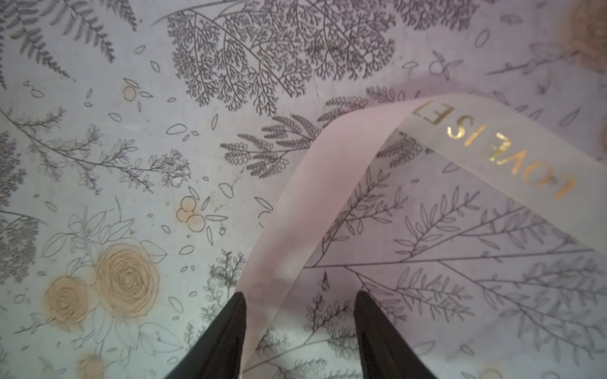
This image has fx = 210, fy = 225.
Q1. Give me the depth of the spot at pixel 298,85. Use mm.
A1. 99

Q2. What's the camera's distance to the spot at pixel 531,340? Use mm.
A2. 89

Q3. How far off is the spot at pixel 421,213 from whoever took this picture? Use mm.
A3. 93

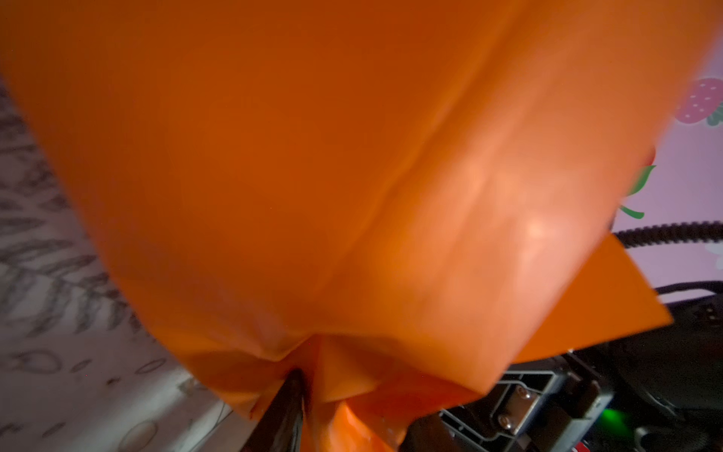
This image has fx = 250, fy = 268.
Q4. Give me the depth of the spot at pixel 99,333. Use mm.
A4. 61

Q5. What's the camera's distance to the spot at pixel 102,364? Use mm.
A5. 63

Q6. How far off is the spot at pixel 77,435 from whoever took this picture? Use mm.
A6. 60

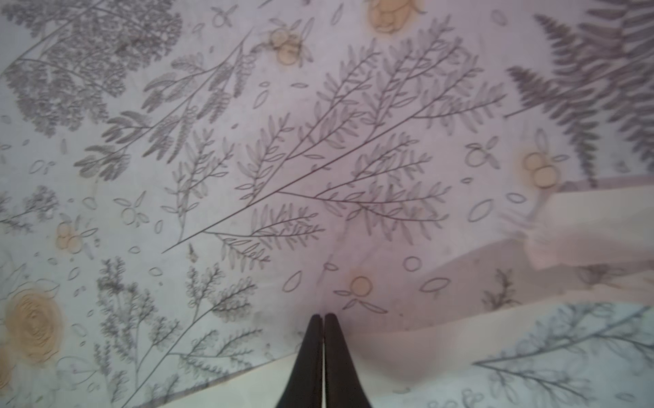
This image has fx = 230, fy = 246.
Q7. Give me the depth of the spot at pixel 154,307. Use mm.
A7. 113

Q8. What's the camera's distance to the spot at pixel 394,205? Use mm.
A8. 93

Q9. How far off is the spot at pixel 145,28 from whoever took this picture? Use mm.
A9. 111

